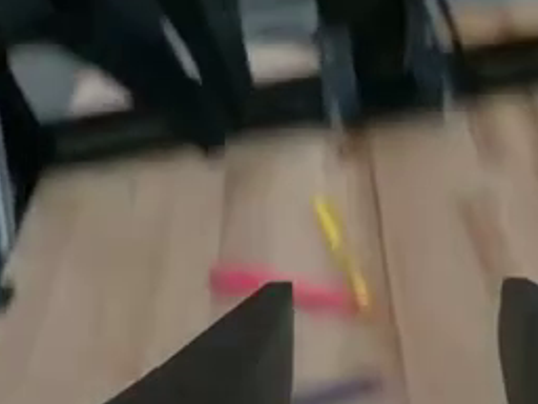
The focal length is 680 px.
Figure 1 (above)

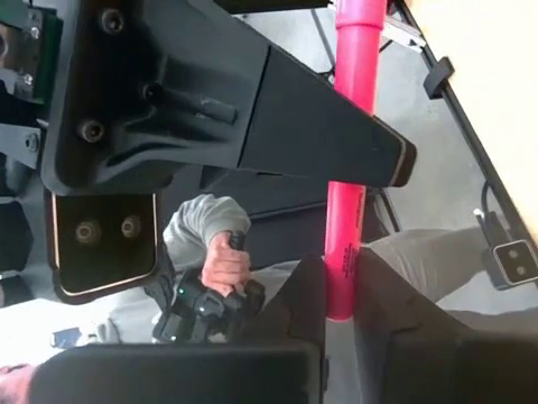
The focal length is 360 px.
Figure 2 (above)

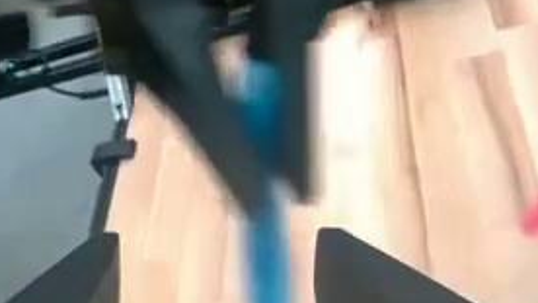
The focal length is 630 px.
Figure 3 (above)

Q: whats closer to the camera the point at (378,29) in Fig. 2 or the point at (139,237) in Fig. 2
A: Closer: the point at (378,29) in Fig. 2
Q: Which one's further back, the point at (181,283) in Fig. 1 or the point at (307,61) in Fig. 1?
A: The point at (307,61) in Fig. 1, by depth.
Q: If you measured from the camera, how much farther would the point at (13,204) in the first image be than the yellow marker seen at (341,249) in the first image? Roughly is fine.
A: Around 0.14 meters deeper.
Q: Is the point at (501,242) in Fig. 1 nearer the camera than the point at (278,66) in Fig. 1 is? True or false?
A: True
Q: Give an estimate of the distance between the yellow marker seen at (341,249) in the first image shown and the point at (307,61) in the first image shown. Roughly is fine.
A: Best guess: 0.30 meters.
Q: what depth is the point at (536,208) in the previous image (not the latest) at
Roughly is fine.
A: The point at (536,208) in the previous image (not the latest) sits about 0.37 meters away.
